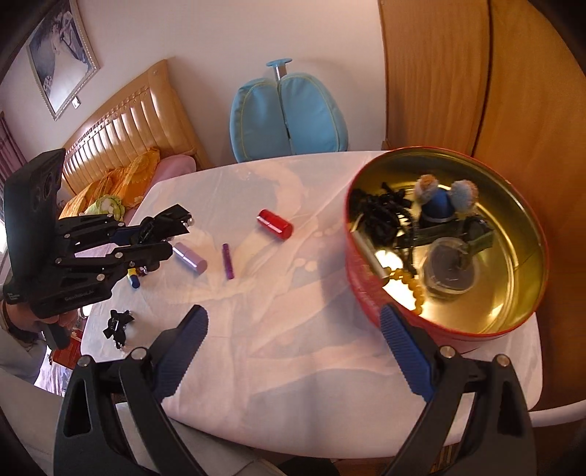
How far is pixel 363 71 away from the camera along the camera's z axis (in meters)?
0.795

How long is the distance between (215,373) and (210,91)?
1.235 meters

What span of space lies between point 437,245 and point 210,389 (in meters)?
0.323

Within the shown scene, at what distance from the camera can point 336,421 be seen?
171 millimetres

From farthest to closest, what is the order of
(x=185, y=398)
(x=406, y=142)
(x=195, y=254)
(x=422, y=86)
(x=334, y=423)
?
(x=406, y=142) → (x=422, y=86) → (x=195, y=254) → (x=185, y=398) → (x=334, y=423)

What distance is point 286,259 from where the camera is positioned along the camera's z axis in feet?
0.986

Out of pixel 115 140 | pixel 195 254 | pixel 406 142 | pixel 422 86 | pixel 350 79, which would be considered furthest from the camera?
pixel 115 140

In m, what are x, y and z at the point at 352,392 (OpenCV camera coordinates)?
(0.058, 0.151, 0.187)

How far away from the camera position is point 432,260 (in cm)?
22.5

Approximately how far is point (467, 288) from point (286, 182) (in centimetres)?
33.4

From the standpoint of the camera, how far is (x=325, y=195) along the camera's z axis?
35.7cm

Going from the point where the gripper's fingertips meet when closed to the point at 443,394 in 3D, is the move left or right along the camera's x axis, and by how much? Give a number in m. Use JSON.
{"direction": "right", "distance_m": 0.045}

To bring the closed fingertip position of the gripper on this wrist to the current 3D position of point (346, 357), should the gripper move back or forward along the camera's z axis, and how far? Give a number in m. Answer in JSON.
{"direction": "forward", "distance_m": 0.081}

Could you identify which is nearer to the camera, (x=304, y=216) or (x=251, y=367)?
(x=251, y=367)

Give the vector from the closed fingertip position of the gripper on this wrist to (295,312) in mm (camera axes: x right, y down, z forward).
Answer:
(-2, 44, 124)

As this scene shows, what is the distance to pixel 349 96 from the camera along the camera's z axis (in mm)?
921

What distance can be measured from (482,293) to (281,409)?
27.6cm

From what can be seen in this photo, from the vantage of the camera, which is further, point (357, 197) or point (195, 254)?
point (195, 254)

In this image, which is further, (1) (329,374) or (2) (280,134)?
(2) (280,134)

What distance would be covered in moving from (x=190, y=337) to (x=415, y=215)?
31.7cm

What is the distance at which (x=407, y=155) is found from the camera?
273mm

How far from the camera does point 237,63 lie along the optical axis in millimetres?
795

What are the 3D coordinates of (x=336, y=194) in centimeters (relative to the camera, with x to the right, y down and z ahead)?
(6.7, -7.9, 35.3)

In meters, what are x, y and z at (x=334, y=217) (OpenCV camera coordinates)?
(0.058, -0.039, 0.326)

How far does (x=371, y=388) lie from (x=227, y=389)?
15.8cm

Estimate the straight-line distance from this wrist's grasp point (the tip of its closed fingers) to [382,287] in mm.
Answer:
76

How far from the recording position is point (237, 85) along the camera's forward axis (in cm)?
89.8
